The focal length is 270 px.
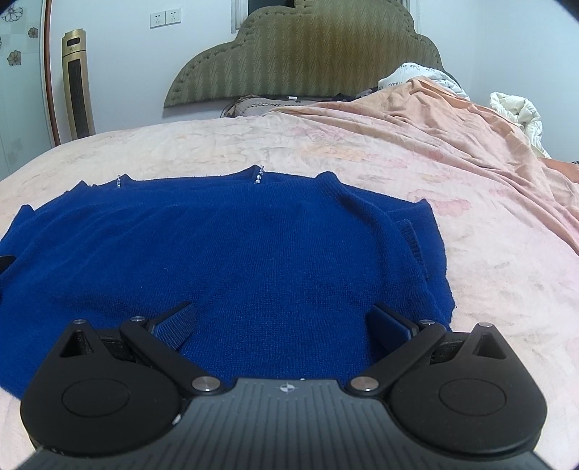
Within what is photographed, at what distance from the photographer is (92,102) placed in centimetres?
104.7

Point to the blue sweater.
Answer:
(253, 246)

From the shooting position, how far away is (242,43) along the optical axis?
1.097 metres

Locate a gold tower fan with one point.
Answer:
(76, 83)

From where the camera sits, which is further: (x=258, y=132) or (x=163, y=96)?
(x=163, y=96)

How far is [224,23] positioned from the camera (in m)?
1.040

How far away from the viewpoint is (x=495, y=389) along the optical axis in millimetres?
43

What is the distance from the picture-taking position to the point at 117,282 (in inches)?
5.70

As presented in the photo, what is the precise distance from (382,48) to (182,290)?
175.4 cm

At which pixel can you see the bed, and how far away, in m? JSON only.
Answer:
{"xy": [362, 152], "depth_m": 0.383}

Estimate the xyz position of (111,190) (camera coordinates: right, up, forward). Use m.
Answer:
(-0.210, 0.063, 0.272)

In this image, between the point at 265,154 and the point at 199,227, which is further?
the point at 265,154

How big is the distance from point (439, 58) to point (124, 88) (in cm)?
201.9

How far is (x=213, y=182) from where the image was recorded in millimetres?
287

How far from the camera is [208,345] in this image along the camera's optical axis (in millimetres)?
123

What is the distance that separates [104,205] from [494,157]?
0.655m

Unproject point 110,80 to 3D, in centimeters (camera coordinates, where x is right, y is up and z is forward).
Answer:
(-94.3, 86.9, 101.9)

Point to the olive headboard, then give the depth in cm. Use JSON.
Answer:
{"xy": [308, 54], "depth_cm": 120.3}

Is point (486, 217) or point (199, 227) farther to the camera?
point (486, 217)

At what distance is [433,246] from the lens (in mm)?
179

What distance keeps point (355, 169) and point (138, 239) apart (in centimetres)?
26.1
